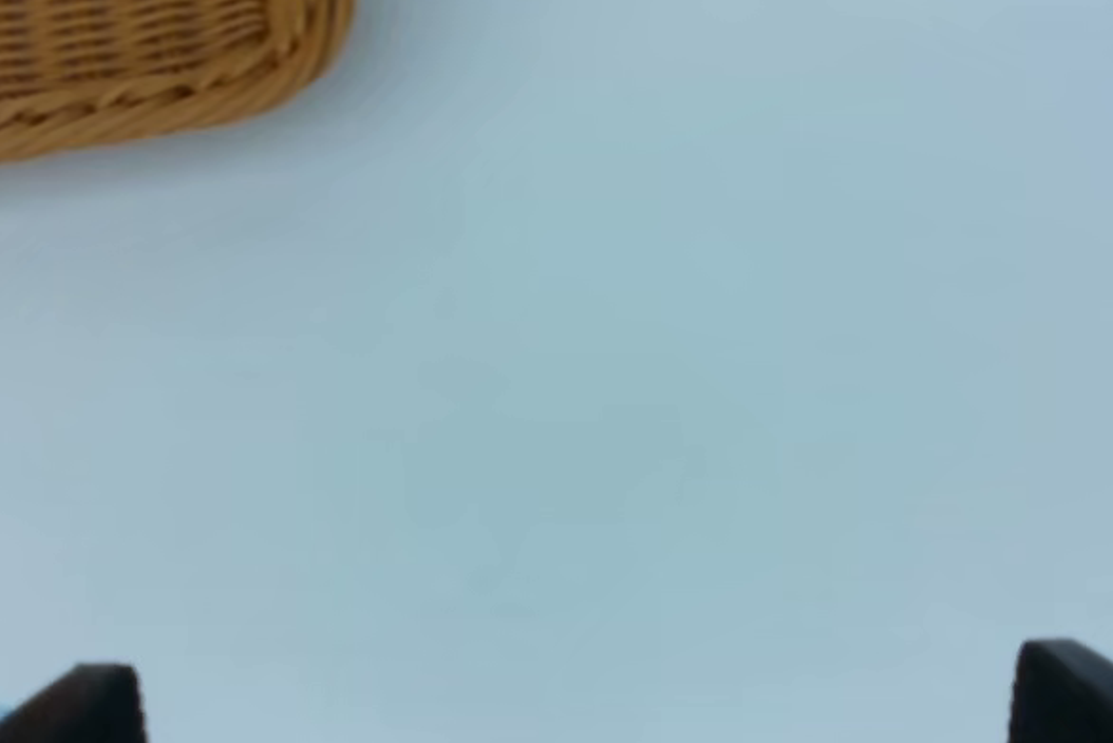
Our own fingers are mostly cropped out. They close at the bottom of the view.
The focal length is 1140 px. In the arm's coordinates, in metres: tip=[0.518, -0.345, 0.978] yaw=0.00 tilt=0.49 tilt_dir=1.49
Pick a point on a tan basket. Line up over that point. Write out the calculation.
Tan basket: pixel (124, 54)
Spot straight below the gripper: (519, 589)
Error right in the image ≈ -0.124 m
Error up in the image ≈ 0.172 m
Image right, in the arm's axes = (cos(yaw), sin(yaw)) = (cos(0.00), sin(0.00)) = (1.000, 0.000)
Image up, in the arm's axes = (-sin(yaw), cos(yaw)) = (0.000, 1.000)
Move = error right × image right + error up × image up = -0.124 × (1.000, 0.000) + 0.172 × (0.000, 1.000) = (-0.124, 0.172) m
Target = tip + move = (0.518, -0.345) + (-0.124, 0.172) = (0.394, -0.173) m
Length of the move = √((-0.124)² + 0.172²) = 0.212 m
Lined up before moving (within 0.02 m)? 0.212 ≥ 0.02, so no
